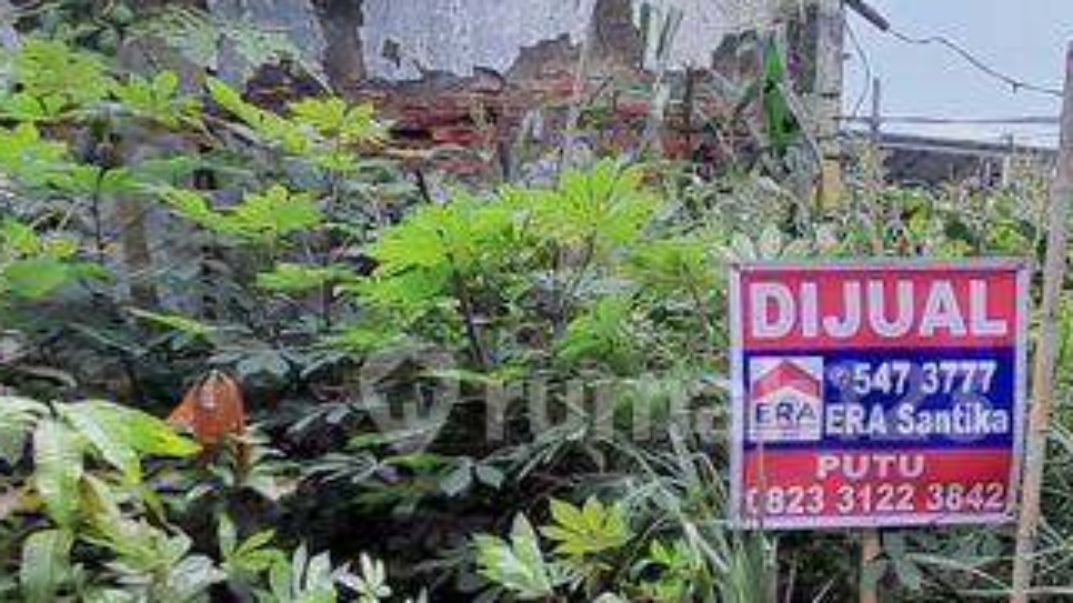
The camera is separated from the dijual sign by 2.63 m.
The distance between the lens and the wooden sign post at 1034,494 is 2.56 m.
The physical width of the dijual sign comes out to 0.57 m.
